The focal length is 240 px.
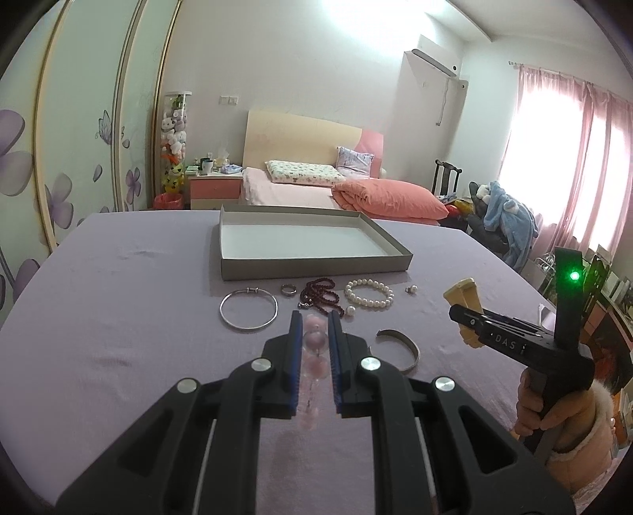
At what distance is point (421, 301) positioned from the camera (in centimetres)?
36.1

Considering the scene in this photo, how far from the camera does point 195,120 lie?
175.7 centimetres

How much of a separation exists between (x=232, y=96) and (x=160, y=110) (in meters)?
0.673

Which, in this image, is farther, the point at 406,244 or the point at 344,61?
the point at 344,61

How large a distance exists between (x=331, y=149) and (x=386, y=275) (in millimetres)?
2206

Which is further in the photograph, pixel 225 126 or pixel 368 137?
pixel 368 137

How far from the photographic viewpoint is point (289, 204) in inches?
59.04

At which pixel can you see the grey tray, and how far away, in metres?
(309,241), 0.461 metres

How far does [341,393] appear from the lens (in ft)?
0.212

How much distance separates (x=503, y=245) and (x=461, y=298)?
81.38 inches

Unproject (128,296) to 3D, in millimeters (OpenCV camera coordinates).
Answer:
(-242, 48, 244)

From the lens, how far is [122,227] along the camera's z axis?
377mm

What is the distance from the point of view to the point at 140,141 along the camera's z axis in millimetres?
1358

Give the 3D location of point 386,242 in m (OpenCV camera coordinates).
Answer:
(0.148, -0.034, 0.492)

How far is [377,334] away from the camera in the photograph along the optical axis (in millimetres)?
280

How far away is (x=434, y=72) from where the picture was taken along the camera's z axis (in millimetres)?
2150

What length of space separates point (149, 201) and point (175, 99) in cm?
94.5

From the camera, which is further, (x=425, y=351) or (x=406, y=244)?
(x=406, y=244)
